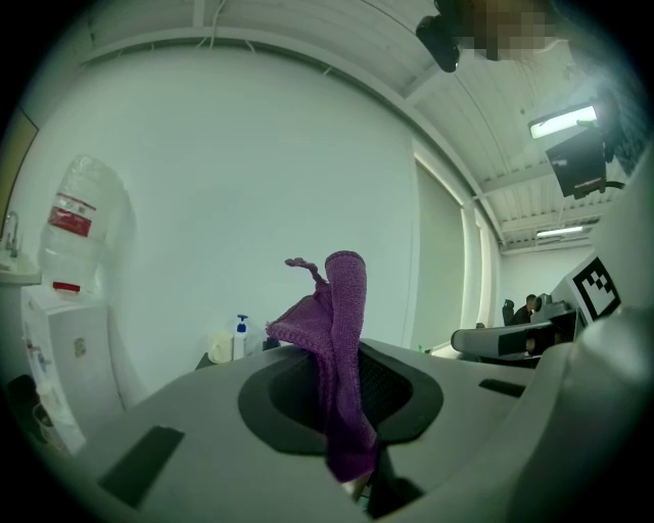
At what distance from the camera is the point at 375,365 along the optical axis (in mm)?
70

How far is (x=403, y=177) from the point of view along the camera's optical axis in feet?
3.290

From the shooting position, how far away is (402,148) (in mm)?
1051

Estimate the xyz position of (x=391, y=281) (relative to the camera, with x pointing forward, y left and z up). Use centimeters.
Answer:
(86.5, -36.8, -11.7)

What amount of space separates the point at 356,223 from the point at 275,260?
44.6 centimetres

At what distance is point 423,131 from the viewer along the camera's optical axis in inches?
45.25

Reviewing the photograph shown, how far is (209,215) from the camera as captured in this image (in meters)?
0.498

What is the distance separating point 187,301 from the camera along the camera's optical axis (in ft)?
1.453

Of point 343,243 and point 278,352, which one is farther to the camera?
point 343,243

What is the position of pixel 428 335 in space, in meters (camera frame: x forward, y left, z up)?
(1.325, -1.013, -0.756)

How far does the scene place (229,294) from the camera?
1.691 ft

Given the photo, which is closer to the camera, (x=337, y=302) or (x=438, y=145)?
(x=337, y=302)

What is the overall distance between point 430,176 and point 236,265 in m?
2.143

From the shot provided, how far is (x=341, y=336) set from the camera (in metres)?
0.085

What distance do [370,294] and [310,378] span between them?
29.82 inches

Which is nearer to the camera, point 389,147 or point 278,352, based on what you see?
point 278,352

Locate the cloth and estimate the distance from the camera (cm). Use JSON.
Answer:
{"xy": [335, 346], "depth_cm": 8.4}

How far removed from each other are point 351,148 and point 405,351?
3.440 feet
